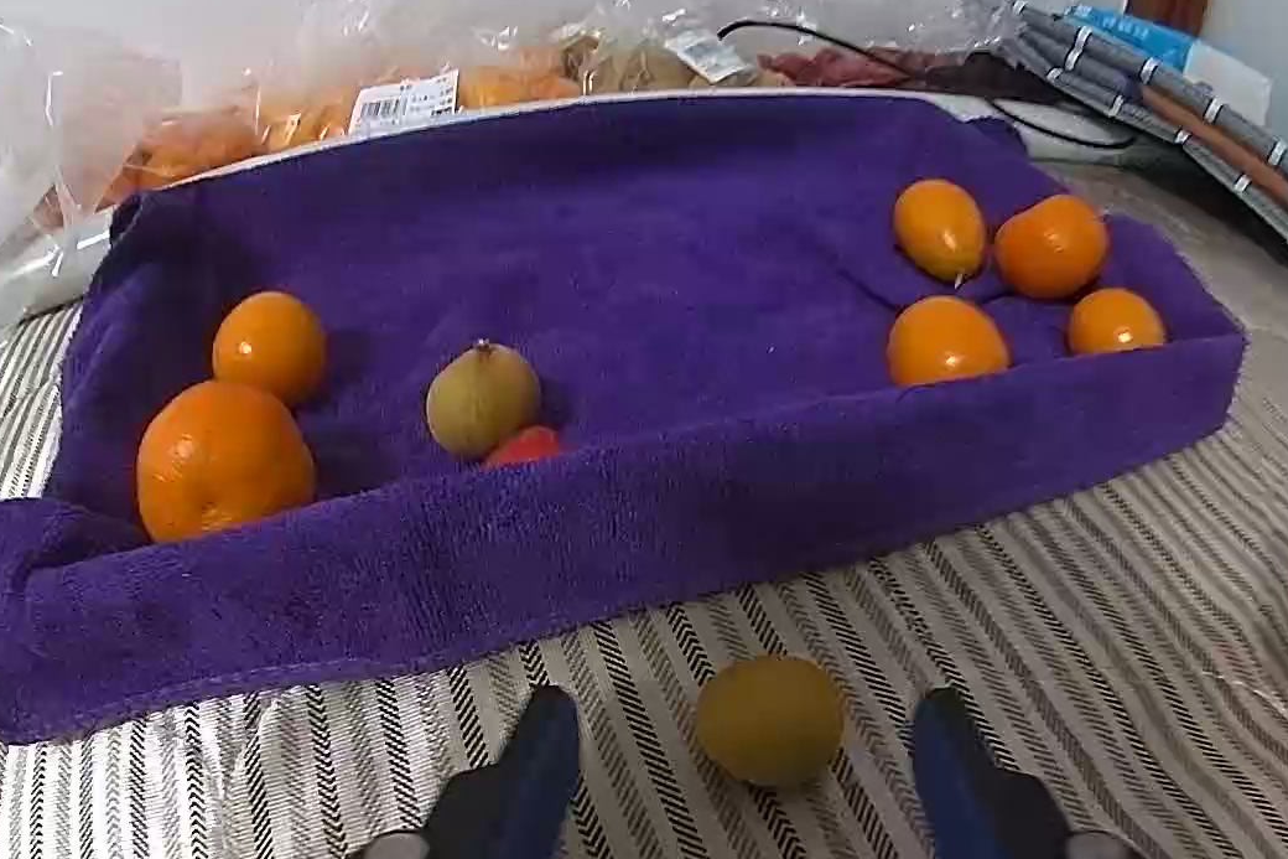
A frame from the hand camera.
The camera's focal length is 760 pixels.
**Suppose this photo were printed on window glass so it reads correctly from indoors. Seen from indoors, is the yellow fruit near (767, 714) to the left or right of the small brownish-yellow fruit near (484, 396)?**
right

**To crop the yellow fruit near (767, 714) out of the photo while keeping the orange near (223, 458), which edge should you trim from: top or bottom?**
bottom

